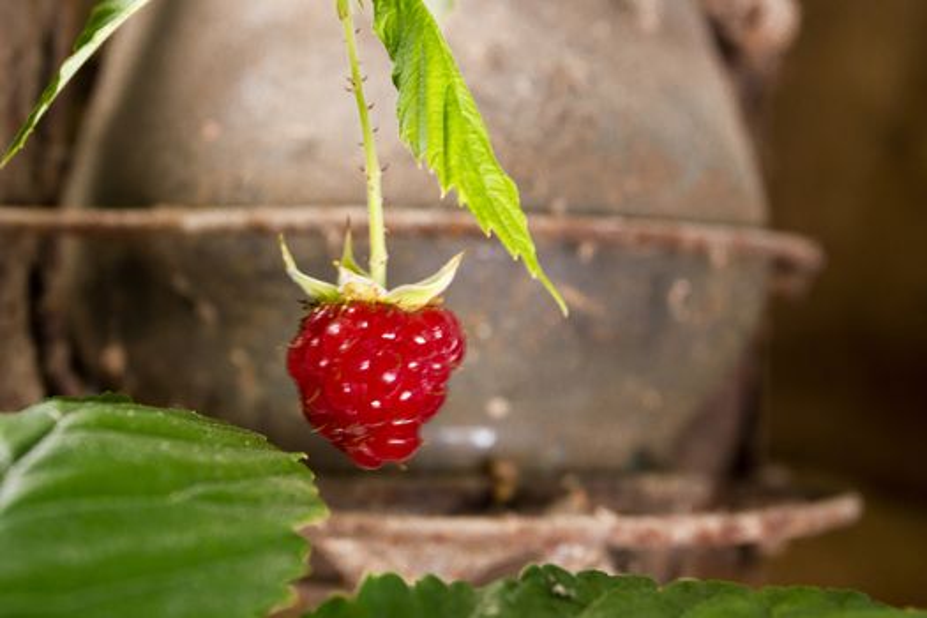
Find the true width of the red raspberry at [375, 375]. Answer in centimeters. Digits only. 2
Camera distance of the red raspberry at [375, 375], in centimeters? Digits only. 21
